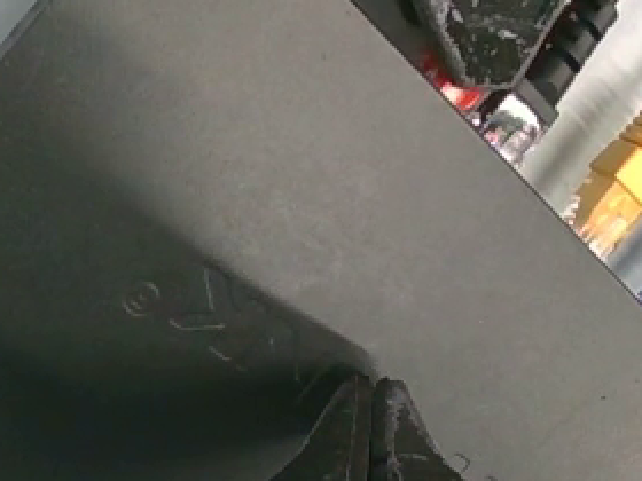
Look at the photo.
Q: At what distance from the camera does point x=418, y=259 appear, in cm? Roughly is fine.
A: 15
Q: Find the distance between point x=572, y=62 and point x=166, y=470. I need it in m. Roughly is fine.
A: 0.10
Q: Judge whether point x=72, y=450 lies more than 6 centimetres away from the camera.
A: yep
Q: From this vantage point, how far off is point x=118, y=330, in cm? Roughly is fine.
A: 13
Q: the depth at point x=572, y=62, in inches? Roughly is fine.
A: 6
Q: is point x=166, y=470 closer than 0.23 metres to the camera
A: yep
